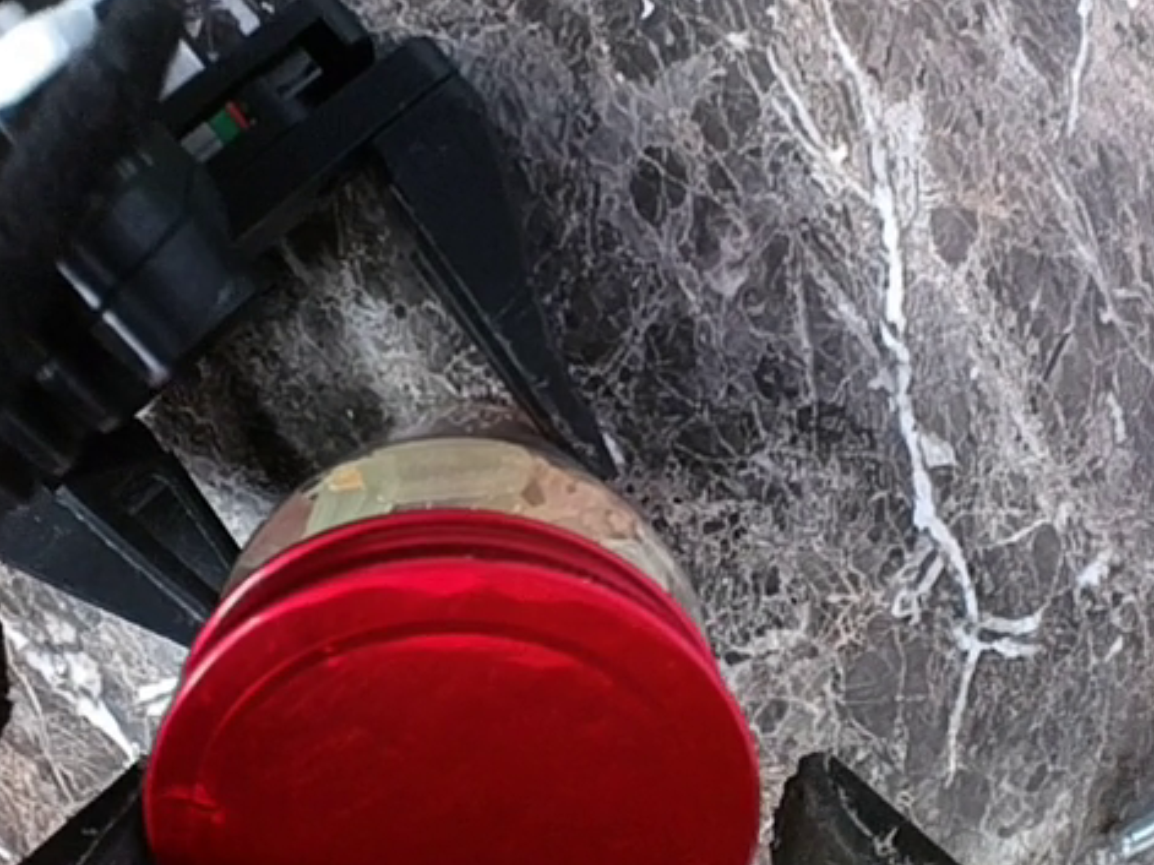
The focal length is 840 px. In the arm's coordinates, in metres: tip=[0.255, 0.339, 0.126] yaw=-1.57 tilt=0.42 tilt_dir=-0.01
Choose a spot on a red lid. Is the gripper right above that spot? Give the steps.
Red lid: pixel (452, 748)
Going straight down, the gripper lands at: (484, 809)
Error right in the picture ≈ -0.003 m
Error up in the picture ≈ 0.018 m
Picture right, in the arm's axes = (cos(yaw), sin(yaw)) = (cos(-1.57), sin(-1.57)) = (0.001, -1.000)
Picture up, in the arm's axes = (-sin(yaw), cos(yaw)) = (1.000, 0.001)
Move = error right × picture right + error up × picture up = -0.003 × (0.001, -1.000) + 0.018 × (1.000, 0.001) = (0.018, 0.003) m
Target = tip + move = (0.255, 0.339) + (0.018, 0.003) = (0.273, 0.342) m
Length of the move = √(0.018² + 0.003²) = 0.018 m
Lined up (within 0.02 m)? 0.018 < 0.02, so yes
